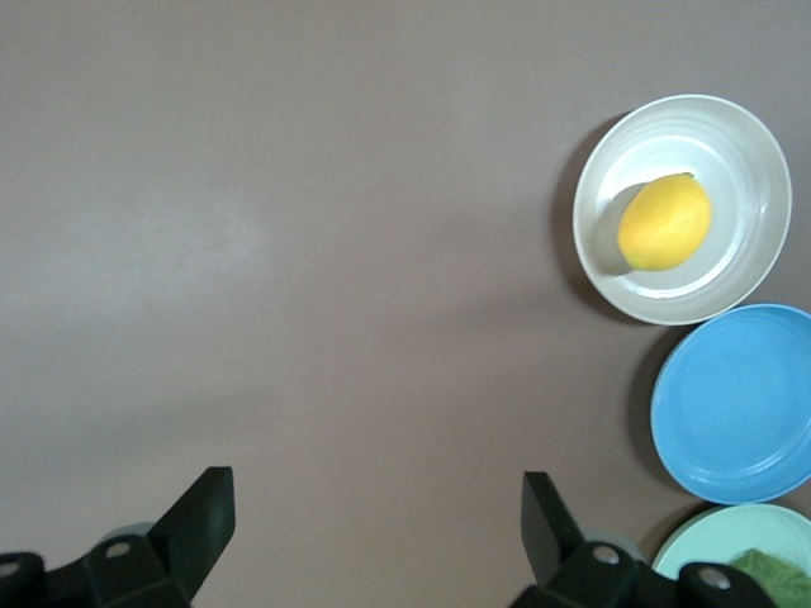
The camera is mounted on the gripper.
In the plane at right angles to the fingers, the tool must move to align with the beige plate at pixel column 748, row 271 by 31.7 cm right and 7.2 cm up.
The move that takes the tool tip to the lemon, in its own frame, is 21.2 cm right, 11.0 cm up and 23.5 cm forward.
From the lens, the beige plate is about 44.1 cm away.
